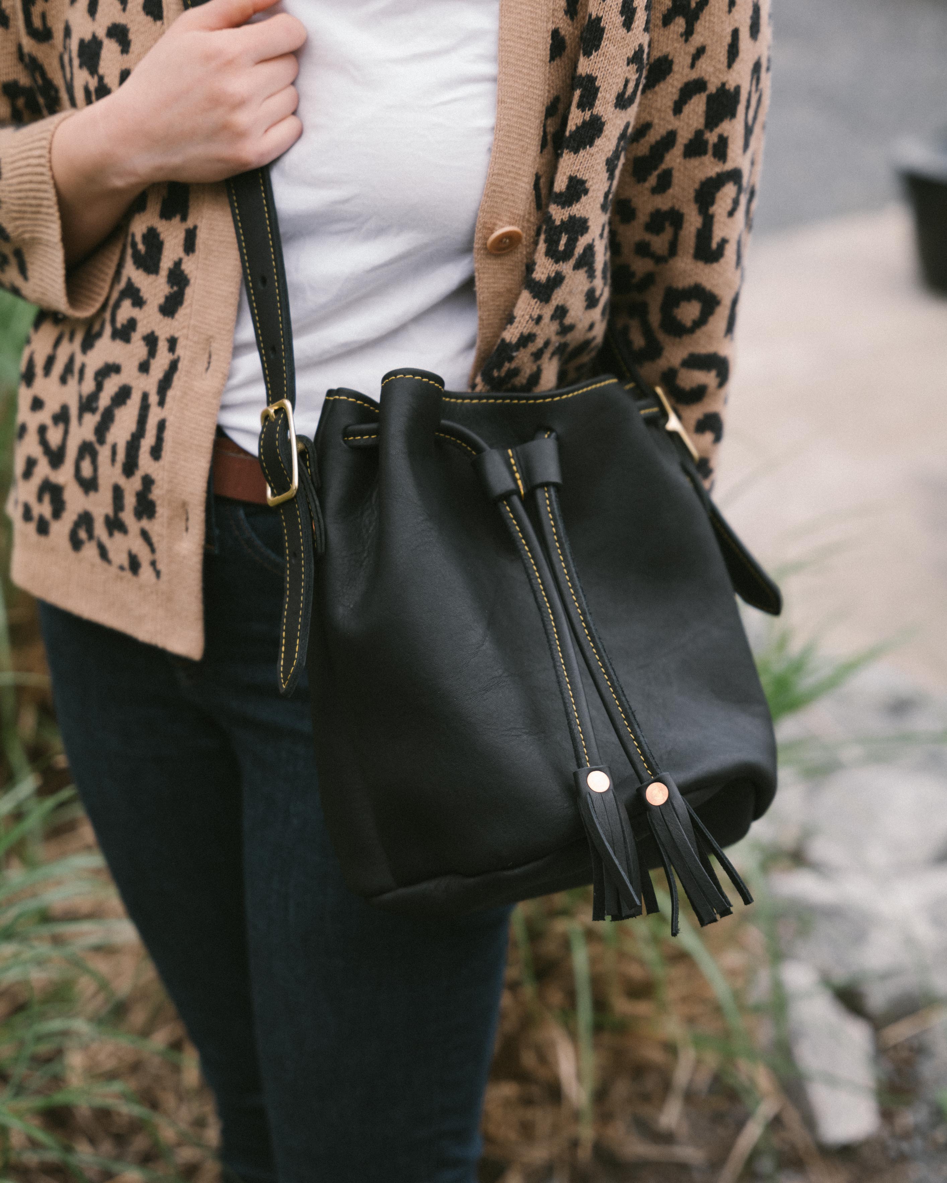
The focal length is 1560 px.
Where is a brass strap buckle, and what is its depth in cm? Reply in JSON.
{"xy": [292, 448], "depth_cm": 86.8}
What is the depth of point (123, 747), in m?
1.045
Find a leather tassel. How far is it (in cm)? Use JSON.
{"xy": [688, 853], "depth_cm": 81.6}
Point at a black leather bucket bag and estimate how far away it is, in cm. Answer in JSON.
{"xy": [513, 632], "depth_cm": 85.6}
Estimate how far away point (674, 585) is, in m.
0.904
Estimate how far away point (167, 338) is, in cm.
92.5
